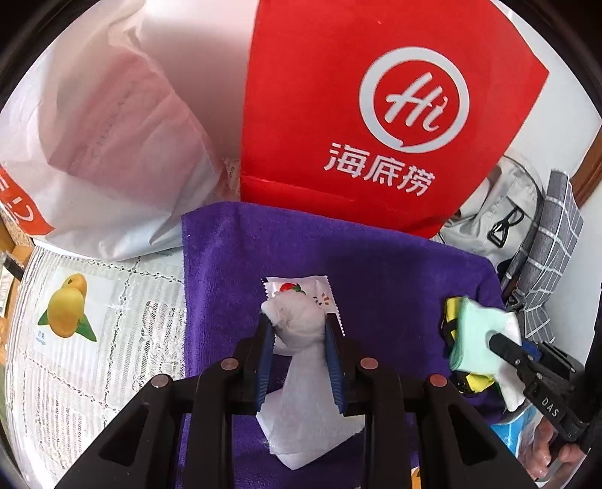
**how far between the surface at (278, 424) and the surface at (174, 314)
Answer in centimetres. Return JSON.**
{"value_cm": 11.6}

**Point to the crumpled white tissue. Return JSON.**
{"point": [301, 335]}

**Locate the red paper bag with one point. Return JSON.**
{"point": [376, 112]}

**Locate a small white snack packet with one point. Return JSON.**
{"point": [320, 291]}

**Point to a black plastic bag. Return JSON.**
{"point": null}

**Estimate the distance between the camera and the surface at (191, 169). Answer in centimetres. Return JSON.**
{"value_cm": 15.5}

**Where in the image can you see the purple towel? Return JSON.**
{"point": [376, 271]}

